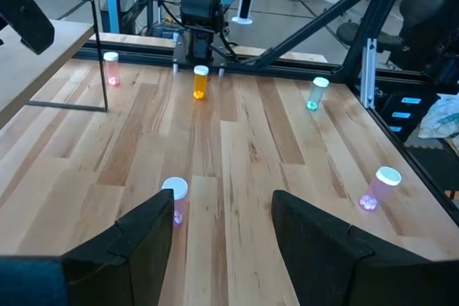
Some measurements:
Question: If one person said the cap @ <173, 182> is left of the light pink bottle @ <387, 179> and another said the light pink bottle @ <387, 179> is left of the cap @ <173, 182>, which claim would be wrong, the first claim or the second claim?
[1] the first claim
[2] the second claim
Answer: 2

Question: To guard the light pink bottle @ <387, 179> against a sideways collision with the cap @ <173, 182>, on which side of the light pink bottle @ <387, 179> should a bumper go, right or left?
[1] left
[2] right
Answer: 1

